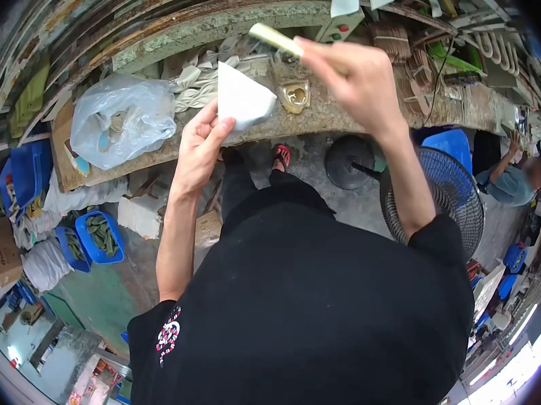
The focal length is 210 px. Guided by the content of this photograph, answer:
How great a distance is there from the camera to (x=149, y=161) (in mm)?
712

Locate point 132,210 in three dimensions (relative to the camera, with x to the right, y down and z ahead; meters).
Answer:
(-0.836, 0.047, 1.061)

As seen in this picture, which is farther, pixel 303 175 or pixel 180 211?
pixel 303 175

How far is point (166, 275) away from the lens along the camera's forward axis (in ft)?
1.119

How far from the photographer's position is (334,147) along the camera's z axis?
4.504 ft

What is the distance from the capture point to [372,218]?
1.602 m

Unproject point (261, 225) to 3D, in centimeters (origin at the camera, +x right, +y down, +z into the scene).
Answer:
(-1.4, 3.7, 32.7)

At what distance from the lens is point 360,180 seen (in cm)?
147.7

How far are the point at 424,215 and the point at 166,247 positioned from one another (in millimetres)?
450

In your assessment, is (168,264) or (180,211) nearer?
(180,211)

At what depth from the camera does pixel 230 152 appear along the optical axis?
4.330 feet

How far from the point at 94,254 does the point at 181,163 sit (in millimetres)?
2186

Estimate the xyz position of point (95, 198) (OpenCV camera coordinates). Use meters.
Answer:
(-1.239, -0.035, 1.093)

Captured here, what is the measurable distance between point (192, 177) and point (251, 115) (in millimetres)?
110

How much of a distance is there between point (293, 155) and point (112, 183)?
134.2 centimetres

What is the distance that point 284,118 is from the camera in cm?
67.9

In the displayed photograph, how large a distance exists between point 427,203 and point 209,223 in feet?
3.279

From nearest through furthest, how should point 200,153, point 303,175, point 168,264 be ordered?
point 200,153
point 168,264
point 303,175

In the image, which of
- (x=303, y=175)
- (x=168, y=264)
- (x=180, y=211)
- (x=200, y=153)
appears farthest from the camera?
(x=303, y=175)

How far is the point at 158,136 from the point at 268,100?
1.670ft

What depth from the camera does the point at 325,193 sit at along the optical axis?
4.987ft

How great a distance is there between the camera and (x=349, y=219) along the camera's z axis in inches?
62.87
